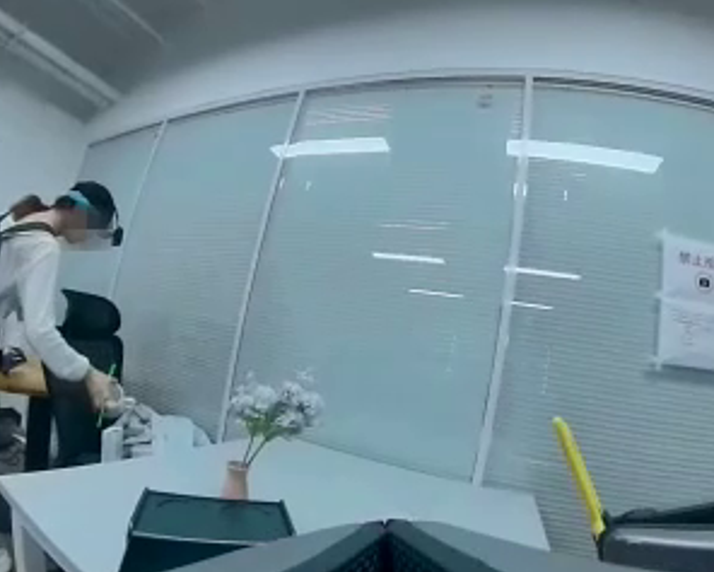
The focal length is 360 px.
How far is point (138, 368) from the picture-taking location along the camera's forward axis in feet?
6.106

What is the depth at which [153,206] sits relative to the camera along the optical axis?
6.984ft

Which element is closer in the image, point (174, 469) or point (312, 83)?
point (174, 469)

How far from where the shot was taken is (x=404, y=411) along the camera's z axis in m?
1.248

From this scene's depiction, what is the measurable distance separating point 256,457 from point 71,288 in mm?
2286

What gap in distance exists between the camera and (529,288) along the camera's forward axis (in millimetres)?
1198

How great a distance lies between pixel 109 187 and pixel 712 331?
11.475 feet

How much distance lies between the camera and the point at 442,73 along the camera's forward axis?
5.075 feet

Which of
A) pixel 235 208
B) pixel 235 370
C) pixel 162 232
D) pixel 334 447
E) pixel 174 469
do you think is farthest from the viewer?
pixel 162 232

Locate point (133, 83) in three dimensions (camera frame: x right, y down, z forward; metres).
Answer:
(-1.881, -1.737, 2.717)

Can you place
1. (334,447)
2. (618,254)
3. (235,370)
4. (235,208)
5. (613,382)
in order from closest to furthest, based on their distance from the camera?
(613,382) → (618,254) → (334,447) → (235,370) → (235,208)

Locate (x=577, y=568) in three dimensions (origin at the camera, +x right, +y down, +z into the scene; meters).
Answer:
(0.046, 0.059, 0.055)

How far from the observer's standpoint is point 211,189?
1944 millimetres

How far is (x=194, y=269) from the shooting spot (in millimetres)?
1841

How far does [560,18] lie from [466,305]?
4.980 feet

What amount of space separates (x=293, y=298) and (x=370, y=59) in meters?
1.281

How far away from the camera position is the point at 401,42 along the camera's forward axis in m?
1.720

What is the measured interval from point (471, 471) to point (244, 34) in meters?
2.856

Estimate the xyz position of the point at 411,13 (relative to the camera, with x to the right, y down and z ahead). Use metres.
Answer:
(0.260, -1.485, 1.759)

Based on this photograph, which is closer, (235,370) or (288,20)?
(235,370)

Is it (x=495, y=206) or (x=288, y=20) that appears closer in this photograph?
(x=495, y=206)

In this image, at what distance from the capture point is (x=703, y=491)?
786mm

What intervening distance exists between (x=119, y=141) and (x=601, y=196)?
3.174m
